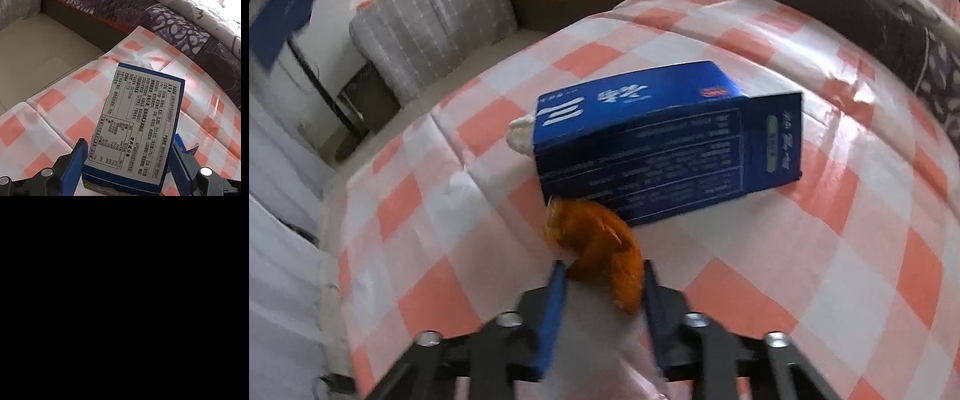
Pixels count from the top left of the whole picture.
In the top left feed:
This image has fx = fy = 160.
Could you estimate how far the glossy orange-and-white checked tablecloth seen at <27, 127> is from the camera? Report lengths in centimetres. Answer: 26.5 centimetres from the camera.
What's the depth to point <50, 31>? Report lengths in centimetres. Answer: 89.7 centimetres or so.
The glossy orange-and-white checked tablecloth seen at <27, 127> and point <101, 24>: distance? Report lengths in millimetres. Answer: Approximately 625 millimetres.
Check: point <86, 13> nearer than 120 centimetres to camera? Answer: yes
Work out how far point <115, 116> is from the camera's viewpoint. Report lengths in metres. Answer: Maybe 0.111 metres.
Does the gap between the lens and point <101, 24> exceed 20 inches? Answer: yes
